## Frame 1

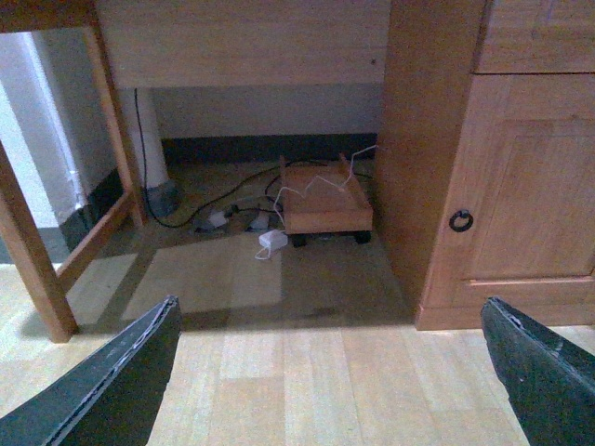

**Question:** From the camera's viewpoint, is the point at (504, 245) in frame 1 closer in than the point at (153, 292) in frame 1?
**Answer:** yes

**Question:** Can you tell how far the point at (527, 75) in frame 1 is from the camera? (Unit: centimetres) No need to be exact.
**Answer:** 54 cm

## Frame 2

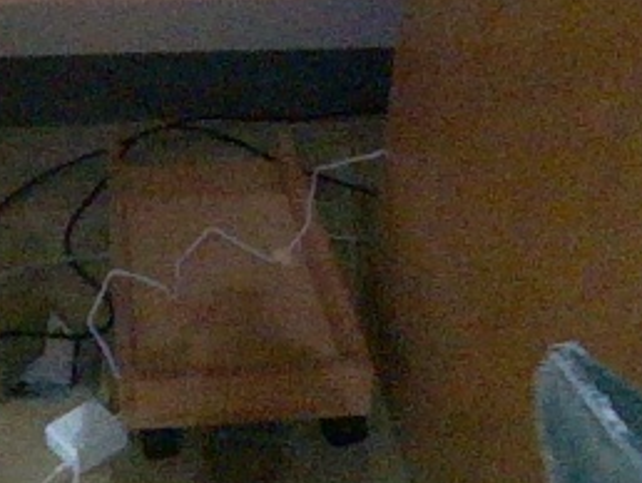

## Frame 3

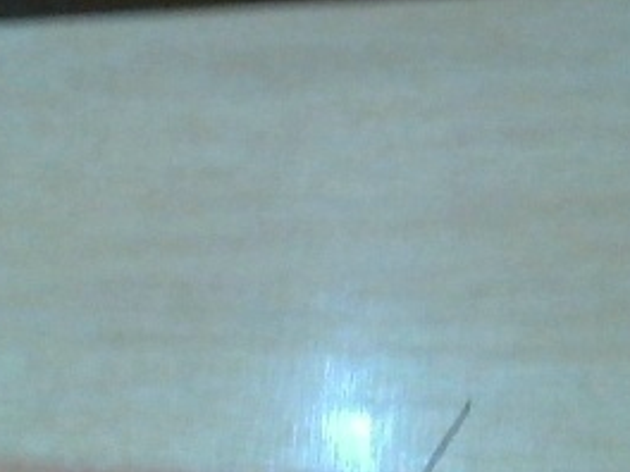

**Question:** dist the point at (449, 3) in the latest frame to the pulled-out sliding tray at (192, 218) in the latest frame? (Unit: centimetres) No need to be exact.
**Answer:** 7 cm

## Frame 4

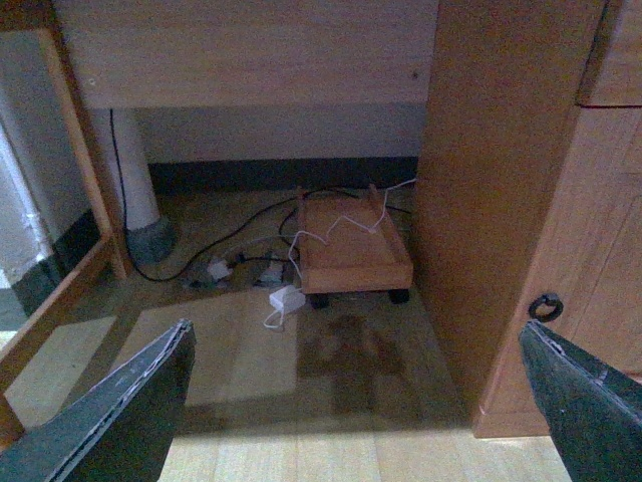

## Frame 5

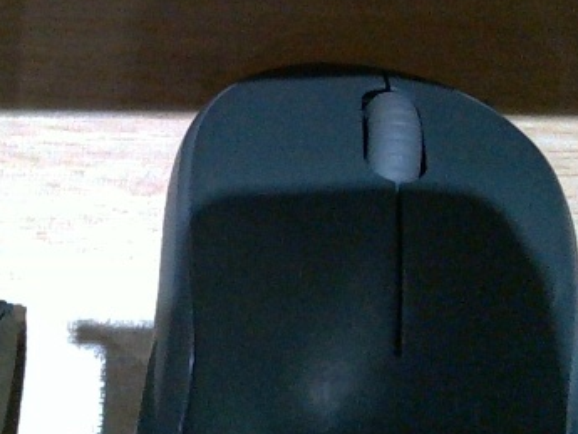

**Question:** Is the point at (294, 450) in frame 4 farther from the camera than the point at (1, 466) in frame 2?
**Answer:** no

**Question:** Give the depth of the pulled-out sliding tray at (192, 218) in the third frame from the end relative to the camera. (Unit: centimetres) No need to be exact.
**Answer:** 19 cm

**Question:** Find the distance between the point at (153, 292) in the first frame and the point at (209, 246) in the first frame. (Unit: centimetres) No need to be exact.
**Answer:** 22 cm

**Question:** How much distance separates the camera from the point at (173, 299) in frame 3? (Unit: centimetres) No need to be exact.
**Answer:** 18 cm

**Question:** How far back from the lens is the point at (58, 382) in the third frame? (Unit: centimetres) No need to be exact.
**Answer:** 17 cm

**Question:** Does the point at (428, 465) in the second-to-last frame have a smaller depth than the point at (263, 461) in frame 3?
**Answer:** no

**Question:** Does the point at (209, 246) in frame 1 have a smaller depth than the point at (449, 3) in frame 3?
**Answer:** no

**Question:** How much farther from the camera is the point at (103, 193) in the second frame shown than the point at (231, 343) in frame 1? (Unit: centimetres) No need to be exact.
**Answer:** 66 cm

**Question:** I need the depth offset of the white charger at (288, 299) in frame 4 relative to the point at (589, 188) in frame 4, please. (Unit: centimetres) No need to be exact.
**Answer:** 54 cm

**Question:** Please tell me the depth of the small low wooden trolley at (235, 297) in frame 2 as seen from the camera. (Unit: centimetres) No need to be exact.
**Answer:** 119 cm

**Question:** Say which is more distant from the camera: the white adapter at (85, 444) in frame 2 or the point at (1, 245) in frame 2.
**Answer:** the point at (1, 245) in frame 2

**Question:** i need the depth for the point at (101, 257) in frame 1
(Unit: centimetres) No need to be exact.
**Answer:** 104 cm

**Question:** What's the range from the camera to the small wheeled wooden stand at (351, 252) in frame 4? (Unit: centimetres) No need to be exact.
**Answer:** 105 cm

